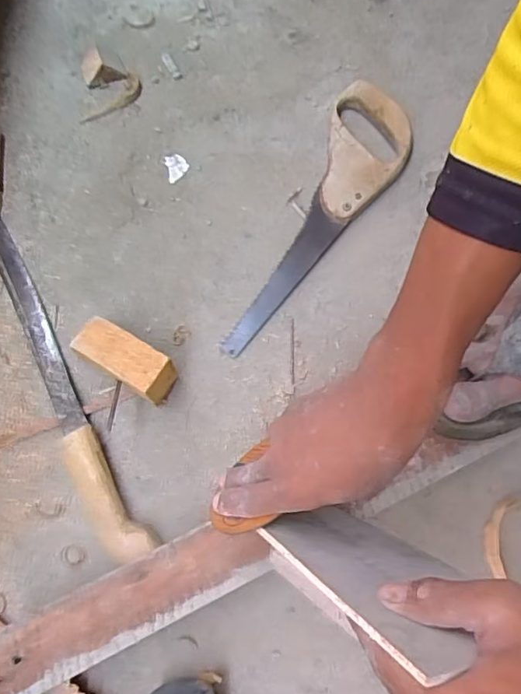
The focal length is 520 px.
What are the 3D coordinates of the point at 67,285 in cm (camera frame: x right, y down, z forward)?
(-20.2, -6.3, 54.3)

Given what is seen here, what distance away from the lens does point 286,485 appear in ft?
1.030

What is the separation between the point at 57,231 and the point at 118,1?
304 millimetres

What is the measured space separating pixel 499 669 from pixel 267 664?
11.97 inches

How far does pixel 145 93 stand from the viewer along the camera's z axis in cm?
59.2

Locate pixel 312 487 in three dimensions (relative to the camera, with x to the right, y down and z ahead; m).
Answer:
(0.031, 0.085, 0.310)

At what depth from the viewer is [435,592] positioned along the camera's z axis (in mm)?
244

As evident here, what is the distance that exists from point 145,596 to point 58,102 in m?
0.528

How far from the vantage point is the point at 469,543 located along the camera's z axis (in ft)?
1.552

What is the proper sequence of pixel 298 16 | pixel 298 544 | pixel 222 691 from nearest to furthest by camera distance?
1. pixel 298 544
2. pixel 222 691
3. pixel 298 16

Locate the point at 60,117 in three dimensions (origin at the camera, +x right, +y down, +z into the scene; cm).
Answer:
(-22.4, -25.7, 58.9)

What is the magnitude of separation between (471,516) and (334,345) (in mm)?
204

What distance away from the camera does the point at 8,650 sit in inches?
15.67

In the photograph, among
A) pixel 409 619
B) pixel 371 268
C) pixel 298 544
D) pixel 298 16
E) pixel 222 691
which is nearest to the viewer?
pixel 409 619

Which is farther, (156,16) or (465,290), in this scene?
(156,16)

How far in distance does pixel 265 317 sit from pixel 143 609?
28.7 centimetres

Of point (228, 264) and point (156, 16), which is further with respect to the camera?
point (156, 16)

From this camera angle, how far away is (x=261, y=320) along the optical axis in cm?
52.8

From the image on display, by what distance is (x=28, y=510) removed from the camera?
486 mm

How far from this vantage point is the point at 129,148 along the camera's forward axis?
572 mm

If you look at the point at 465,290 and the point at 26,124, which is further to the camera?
the point at 26,124

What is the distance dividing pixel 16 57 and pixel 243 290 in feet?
1.294

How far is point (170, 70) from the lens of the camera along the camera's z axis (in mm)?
599
